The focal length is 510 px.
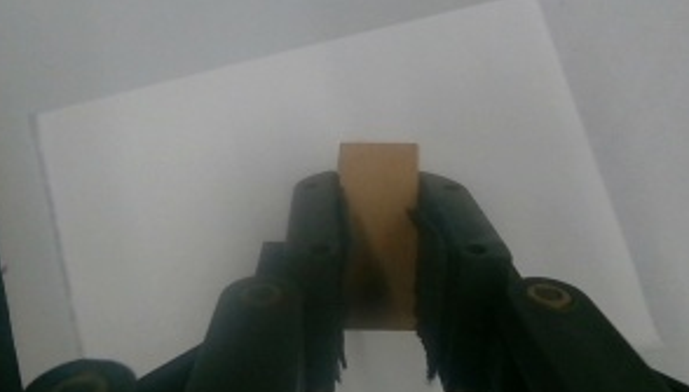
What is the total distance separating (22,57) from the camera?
139mm

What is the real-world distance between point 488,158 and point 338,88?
0.153 feet

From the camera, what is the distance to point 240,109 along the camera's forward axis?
0.14 m

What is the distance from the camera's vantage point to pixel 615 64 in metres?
0.15

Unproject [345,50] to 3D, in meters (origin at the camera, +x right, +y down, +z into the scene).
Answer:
(0.000, -0.042, 0.146)

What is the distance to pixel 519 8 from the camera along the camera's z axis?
6.01 inches

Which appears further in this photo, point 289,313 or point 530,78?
point 530,78

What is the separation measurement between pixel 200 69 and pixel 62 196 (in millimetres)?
50

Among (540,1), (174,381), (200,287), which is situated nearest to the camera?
(174,381)

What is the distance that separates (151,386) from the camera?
0.06m

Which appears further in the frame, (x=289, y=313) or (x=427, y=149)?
(x=427, y=149)

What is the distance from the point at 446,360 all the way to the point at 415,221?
26 millimetres

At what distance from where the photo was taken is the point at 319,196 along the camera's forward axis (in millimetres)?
96

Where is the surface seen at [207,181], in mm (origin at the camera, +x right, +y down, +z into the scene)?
(-37, -4, 137)

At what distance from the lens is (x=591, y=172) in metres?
0.15

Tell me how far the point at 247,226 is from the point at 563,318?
8.8cm

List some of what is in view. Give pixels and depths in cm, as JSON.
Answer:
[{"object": "paper", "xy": [193, 188], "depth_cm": 13.7}, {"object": "small wooden block", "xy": [378, 228], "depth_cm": 9.8}]

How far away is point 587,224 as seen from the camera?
0.471ft
